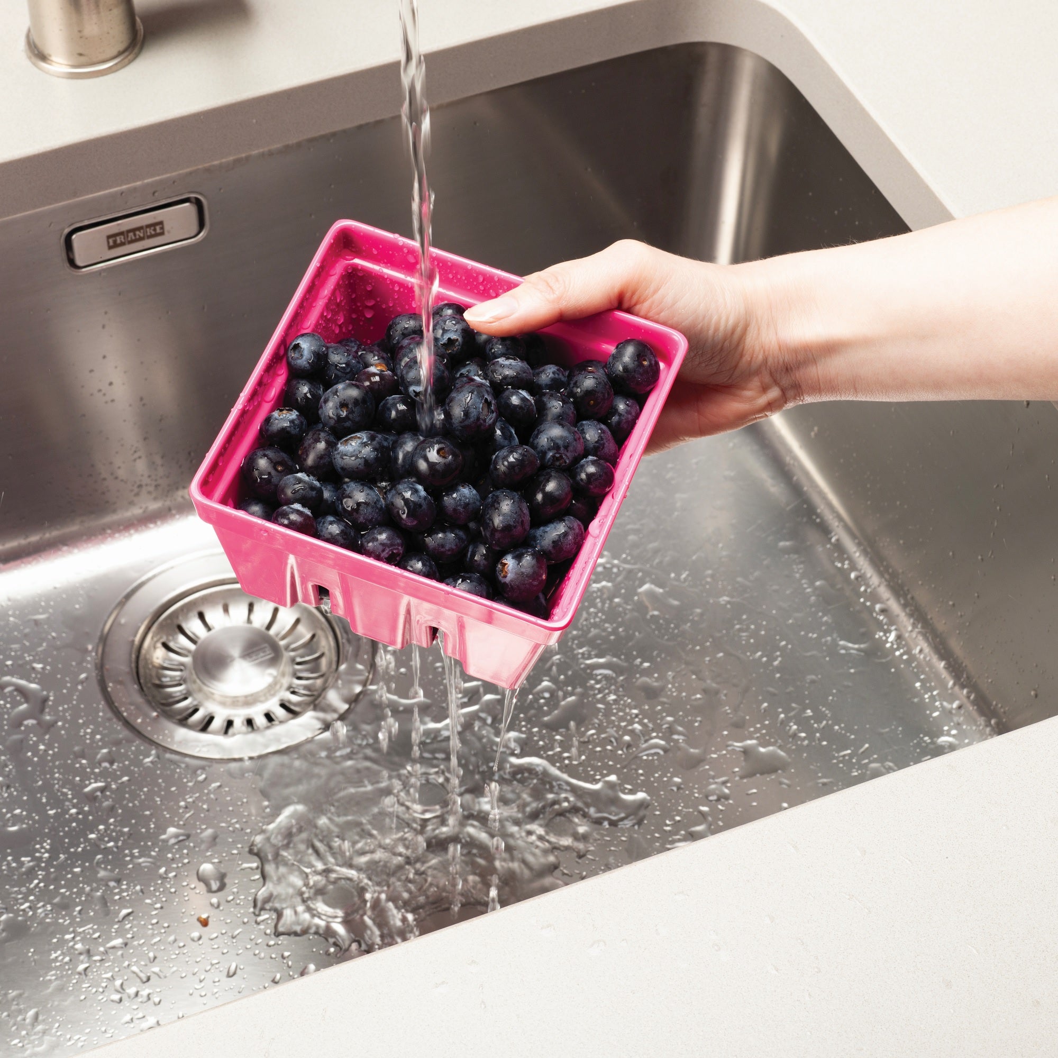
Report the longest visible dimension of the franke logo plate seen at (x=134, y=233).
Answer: Judging from the image, the franke logo plate seen at (x=134, y=233) is about 54 mm long.
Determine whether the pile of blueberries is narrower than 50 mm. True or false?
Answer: false
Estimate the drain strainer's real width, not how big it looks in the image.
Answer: Measured across, the drain strainer comes to 109 mm.
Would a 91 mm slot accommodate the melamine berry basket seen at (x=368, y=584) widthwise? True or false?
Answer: false
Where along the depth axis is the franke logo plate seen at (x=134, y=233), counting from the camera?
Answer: Relative to the camera, the franke logo plate seen at (x=134, y=233) sits at a depth of 690 mm.
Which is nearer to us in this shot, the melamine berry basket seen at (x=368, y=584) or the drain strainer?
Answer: Measured from the camera, the closer of the melamine berry basket seen at (x=368, y=584) and the drain strainer is the melamine berry basket.
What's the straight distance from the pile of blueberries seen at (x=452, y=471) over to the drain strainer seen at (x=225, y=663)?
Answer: From the pile of blueberries seen at (x=452, y=471) to the drain strainer seen at (x=225, y=663) it is 230 mm.
